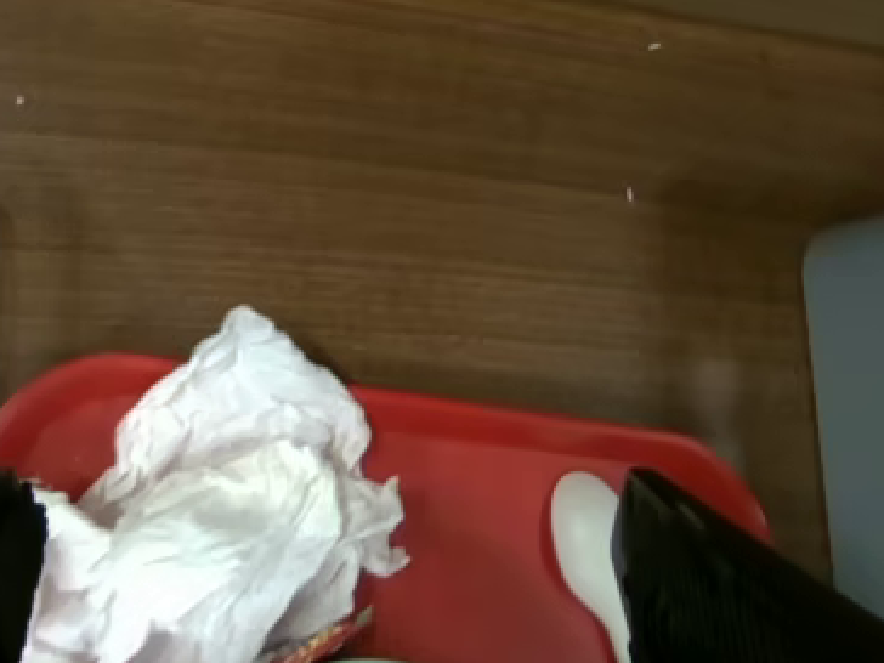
Is the claim 'the white napkin seen at (x=212, y=547) is not on the right side of the photo' correct?
yes

Which way should the white napkin seen at (x=212, y=547) slide to get closer to the centre of the photo, left or right?
right

